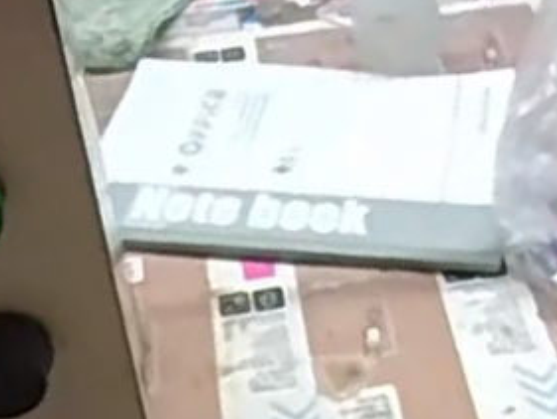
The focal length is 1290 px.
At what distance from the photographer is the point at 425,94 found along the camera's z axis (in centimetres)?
62.9

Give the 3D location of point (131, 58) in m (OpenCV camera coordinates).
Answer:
(-0.076, -0.078, 0.671)

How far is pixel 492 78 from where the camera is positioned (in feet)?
2.047

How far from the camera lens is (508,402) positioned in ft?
1.606

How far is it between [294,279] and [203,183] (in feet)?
0.228

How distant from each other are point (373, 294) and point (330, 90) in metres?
0.140

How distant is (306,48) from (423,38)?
66 mm

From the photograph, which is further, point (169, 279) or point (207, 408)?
point (169, 279)

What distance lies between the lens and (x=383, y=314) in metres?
0.529

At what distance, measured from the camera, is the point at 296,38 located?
0.682 metres

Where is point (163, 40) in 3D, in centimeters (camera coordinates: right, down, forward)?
(-6.1, -9.0, 68.8)

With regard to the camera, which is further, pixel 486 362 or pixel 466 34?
pixel 466 34

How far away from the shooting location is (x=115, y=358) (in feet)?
1.432

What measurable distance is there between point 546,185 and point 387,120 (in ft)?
0.340

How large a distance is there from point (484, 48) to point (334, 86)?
3.42 inches

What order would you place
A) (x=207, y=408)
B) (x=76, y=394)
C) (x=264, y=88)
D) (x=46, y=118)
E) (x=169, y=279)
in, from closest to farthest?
(x=46, y=118) < (x=76, y=394) < (x=207, y=408) < (x=169, y=279) < (x=264, y=88)

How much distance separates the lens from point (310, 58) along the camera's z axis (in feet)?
2.190

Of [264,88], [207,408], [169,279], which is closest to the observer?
[207,408]

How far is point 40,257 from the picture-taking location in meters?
0.405

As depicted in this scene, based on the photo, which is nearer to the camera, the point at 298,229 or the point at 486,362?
the point at 486,362

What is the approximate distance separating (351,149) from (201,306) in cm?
11.0

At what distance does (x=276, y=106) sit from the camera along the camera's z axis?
0.632m

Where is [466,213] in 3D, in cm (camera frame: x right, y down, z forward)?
(8.1, 0.2, 55.1)
